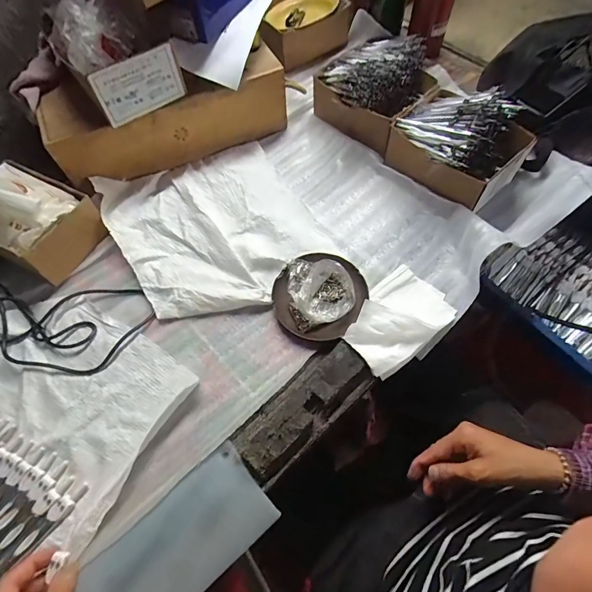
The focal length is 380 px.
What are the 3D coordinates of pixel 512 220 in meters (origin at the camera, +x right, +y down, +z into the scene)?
(0.300, -0.105, 0.525)

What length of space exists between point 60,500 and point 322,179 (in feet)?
1.676

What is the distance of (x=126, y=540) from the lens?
1.199ft

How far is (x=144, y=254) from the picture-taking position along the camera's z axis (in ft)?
1.673

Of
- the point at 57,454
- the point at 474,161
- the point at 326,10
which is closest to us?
the point at 57,454

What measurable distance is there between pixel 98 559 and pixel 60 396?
17.6 cm

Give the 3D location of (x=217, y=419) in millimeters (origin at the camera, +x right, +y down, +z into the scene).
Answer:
(-88, 137, 422)

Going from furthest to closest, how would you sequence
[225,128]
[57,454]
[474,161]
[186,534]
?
1. [225,128]
2. [474,161]
3. [57,454]
4. [186,534]

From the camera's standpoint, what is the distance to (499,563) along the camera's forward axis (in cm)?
34.3

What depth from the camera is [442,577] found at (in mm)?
380

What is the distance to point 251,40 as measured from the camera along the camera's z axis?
1.708ft

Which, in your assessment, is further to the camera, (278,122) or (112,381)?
(278,122)

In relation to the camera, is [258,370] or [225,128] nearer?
[258,370]

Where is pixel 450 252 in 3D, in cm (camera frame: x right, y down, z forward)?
(20.6, -5.8, 50.4)

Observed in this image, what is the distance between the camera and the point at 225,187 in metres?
0.560

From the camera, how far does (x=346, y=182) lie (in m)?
0.563

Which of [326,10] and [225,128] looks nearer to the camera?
[225,128]

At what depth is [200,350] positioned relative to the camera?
46.2 centimetres

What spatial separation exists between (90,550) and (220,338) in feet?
0.793

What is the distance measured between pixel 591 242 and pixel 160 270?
2.352ft

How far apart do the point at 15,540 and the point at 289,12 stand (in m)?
0.871

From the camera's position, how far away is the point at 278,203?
1.782 ft

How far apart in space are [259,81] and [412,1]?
1.183 feet
